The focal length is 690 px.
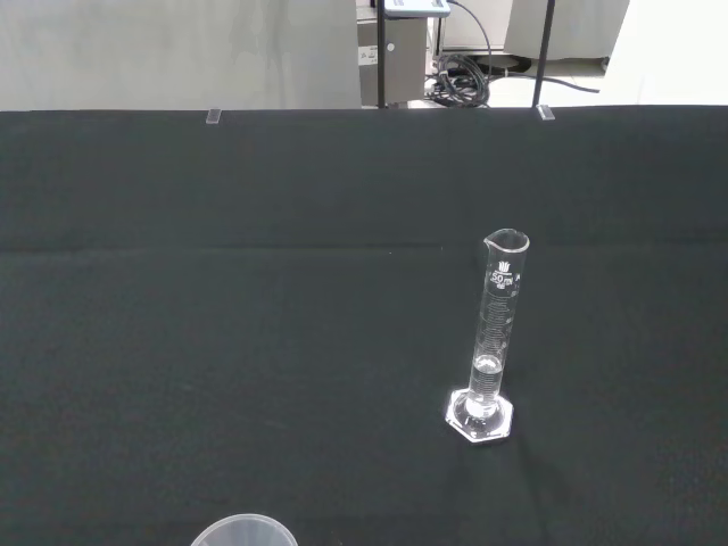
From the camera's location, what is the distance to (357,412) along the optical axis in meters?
0.620

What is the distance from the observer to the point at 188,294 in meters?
0.737

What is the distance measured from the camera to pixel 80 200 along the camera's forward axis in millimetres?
866

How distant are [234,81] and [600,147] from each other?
1253 millimetres

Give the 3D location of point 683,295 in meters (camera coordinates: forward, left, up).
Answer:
(0.744, -0.335, -0.022)

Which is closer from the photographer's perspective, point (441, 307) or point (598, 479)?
point (598, 479)

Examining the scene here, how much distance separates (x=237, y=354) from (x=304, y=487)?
163 mm

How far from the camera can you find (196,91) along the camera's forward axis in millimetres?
1955

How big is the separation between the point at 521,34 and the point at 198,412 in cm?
272.0

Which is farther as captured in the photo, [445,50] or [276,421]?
[445,50]

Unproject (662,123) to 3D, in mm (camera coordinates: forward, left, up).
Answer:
(1034, -435, 223)

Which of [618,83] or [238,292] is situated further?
[618,83]

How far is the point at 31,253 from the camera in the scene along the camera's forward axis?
0.789 m

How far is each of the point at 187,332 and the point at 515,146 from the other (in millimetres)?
537

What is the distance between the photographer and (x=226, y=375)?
65.1cm

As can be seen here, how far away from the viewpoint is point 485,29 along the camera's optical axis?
2.950 metres

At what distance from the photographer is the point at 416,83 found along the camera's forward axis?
7.624 feet
